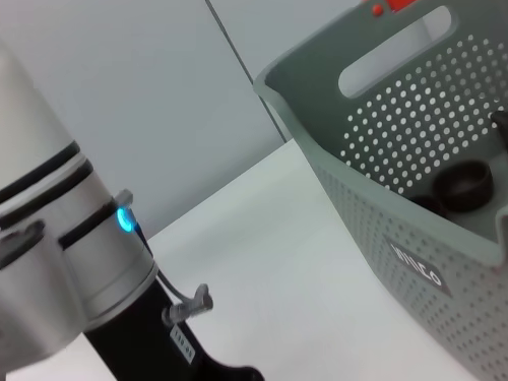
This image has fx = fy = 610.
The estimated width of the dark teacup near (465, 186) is 48 millimetres.
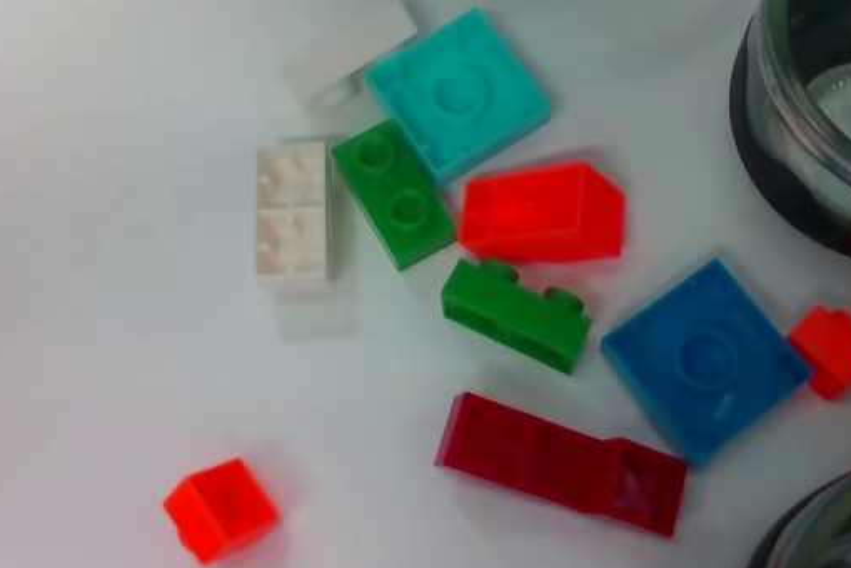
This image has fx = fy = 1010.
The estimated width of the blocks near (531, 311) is 13 millimetres.
